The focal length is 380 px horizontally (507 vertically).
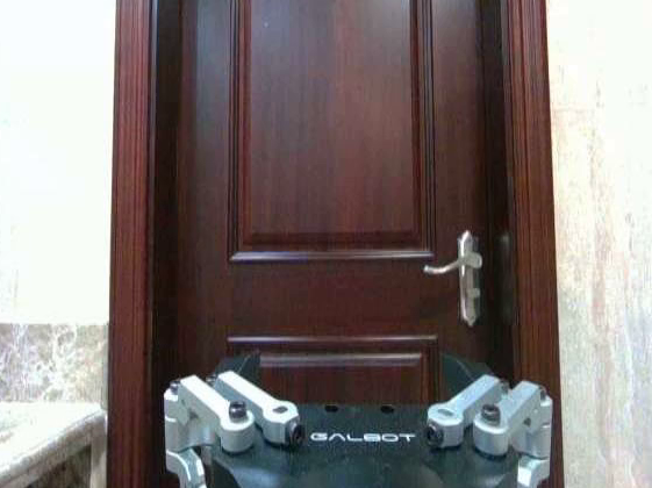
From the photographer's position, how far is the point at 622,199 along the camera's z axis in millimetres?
695

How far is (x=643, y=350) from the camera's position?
68.0 centimetres

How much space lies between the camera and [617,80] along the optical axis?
707 mm

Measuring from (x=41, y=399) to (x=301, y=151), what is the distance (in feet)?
2.044

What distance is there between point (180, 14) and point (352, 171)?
18.79 inches

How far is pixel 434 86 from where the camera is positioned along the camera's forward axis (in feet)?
2.711

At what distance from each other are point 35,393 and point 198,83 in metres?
0.567

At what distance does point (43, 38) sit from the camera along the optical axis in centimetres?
77.4

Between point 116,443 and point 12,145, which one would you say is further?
point 12,145

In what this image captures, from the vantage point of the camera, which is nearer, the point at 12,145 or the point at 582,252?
the point at 582,252

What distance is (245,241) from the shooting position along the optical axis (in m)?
0.831

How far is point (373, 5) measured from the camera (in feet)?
2.786

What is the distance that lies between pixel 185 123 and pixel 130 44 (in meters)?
0.154

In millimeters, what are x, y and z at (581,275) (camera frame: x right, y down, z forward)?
(477, 45, 692)

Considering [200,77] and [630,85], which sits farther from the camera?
[200,77]

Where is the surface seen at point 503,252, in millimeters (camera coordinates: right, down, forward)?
(357, 13, 749)

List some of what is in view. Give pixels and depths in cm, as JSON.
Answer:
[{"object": "metal handle", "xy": [463, 274], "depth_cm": 78.6}]

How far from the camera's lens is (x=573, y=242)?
0.696 meters
